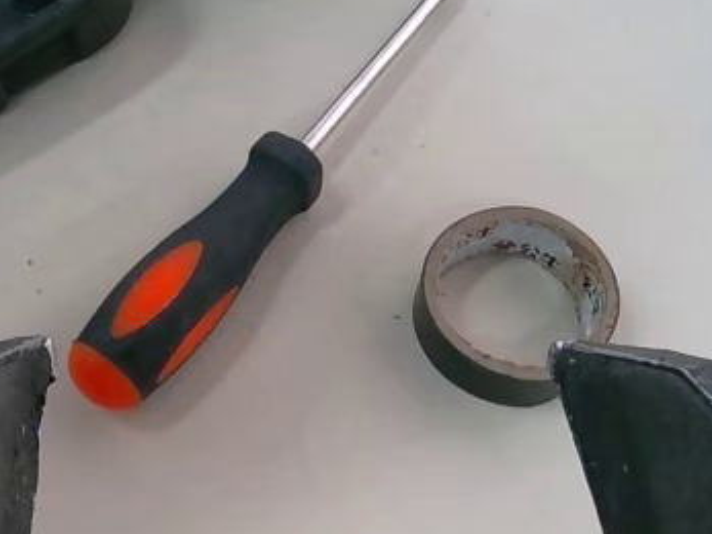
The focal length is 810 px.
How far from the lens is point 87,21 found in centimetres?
25.0

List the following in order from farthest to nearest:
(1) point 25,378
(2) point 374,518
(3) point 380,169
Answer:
(3) point 380,169 → (2) point 374,518 → (1) point 25,378

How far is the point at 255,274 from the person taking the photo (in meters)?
0.230

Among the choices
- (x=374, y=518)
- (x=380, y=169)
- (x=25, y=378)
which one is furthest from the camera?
(x=380, y=169)

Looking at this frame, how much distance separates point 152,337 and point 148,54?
0.115m

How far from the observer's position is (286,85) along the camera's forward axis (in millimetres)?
262

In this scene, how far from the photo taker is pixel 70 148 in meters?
0.245

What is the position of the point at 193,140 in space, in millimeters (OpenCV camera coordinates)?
(-49, -38, 250)

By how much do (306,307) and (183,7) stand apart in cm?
11.8

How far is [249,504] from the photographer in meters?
0.197

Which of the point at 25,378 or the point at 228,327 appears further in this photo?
the point at 228,327

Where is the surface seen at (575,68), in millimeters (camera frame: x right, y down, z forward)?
(68, -61, 273)

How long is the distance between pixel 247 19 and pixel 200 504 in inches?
6.33

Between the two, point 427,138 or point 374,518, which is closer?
point 374,518

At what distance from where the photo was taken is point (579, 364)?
3.96 inches

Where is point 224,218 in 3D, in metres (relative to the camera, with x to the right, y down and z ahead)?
(-0.034, -0.013, 0.213)

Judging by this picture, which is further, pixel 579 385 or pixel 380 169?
pixel 380 169

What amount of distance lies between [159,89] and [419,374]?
0.123m

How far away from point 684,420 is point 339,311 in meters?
0.150

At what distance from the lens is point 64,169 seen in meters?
0.241

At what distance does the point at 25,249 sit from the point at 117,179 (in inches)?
1.36

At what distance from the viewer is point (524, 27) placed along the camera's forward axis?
281 mm

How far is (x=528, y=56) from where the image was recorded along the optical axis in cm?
27.4
